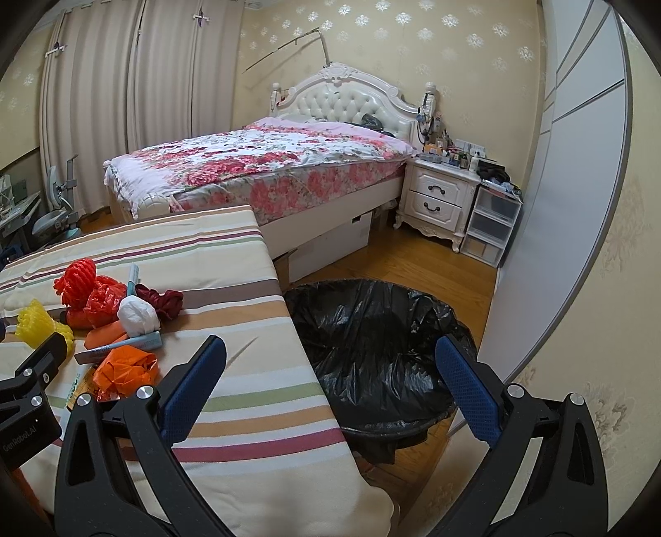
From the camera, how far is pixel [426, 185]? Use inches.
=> Approx. 64 in.
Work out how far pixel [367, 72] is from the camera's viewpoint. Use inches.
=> Approx. 72 in.
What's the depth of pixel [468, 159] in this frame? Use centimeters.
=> Approx. 158 cm.
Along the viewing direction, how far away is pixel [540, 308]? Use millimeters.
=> Approx. 436 mm.
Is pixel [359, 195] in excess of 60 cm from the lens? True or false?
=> True.
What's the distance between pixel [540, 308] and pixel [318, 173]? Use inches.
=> Approx. 36 in.
